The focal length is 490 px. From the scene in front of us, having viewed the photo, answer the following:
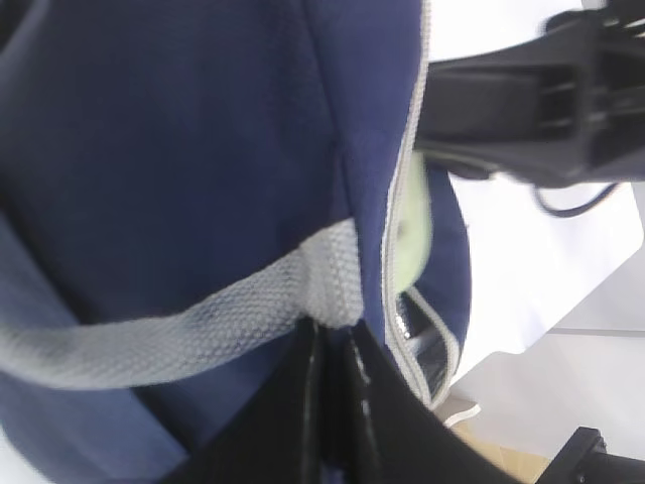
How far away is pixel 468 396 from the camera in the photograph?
55.42 inches

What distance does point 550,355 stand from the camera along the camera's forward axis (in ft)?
3.532

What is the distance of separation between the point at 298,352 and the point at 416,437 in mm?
32

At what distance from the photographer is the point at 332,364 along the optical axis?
0.332 ft

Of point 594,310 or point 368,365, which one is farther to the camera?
point 594,310

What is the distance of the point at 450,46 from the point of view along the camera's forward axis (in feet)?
1.669

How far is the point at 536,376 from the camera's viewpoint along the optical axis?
1.155m

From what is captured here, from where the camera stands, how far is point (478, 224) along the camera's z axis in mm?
505

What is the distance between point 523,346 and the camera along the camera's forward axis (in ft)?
1.749

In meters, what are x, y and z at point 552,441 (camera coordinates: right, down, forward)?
(0.595, 0.557, 1.293)

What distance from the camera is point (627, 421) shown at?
3.477 ft

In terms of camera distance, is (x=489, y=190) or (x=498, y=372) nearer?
(x=489, y=190)

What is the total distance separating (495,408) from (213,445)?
145.4 cm

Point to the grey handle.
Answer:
(203, 327)

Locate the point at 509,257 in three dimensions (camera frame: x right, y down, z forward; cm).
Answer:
(20.1, 3.4, 53.5)

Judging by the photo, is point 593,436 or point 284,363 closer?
point 284,363

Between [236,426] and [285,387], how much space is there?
0.013 metres

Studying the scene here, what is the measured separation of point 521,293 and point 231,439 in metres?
0.525
